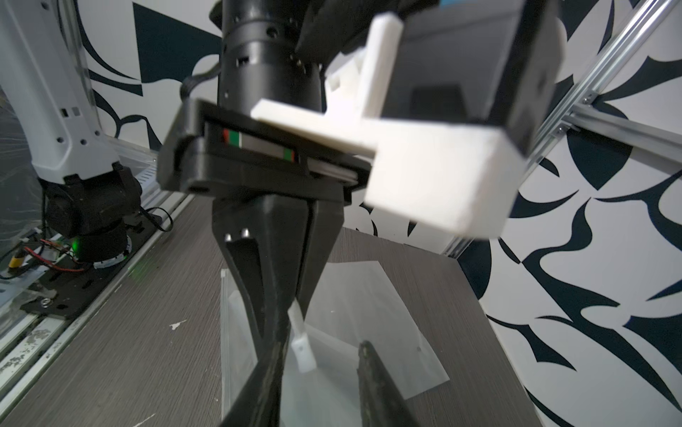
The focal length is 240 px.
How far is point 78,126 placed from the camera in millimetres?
267

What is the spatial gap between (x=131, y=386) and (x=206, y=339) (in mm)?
84

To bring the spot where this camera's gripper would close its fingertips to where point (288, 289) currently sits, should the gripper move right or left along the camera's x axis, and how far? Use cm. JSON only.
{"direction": "left", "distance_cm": 1.9}

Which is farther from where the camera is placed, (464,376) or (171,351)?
(464,376)

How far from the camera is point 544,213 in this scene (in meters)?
0.521

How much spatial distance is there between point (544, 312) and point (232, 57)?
643mm

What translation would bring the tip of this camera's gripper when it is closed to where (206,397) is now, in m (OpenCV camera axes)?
(-0.147, 0.155, 0.193)

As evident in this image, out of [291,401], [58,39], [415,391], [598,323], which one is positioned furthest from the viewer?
[598,323]

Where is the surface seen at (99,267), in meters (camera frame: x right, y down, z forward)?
(-0.331, 0.070, 0.346)

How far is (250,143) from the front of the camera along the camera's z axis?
92mm

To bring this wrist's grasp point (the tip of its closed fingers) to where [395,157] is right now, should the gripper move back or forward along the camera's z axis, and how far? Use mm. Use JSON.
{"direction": "back", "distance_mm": 40}

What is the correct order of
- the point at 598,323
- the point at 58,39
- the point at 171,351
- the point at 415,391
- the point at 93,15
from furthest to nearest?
the point at 93,15 → the point at 598,323 → the point at 415,391 → the point at 171,351 → the point at 58,39

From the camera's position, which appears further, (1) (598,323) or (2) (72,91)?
(1) (598,323)

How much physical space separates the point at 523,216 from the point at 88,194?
80.2 cm

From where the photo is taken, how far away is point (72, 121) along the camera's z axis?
261mm

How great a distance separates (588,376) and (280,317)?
0.560 m

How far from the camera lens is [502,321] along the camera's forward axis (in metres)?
0.542

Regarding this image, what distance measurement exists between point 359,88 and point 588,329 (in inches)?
23.19

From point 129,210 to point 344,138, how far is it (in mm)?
386

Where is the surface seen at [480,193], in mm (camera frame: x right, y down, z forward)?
(29, -4, 46)

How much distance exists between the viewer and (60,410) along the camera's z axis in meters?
0.245

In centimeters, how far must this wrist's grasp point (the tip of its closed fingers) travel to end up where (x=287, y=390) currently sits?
28.3

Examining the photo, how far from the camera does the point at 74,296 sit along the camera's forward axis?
0.312 metres

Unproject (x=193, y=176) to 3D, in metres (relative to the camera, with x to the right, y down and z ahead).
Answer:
(-0.045, -0.012, 0.079)

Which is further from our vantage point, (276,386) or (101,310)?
(101,310)

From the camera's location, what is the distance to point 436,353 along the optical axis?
16.98 inches

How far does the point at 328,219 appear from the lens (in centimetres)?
11.7
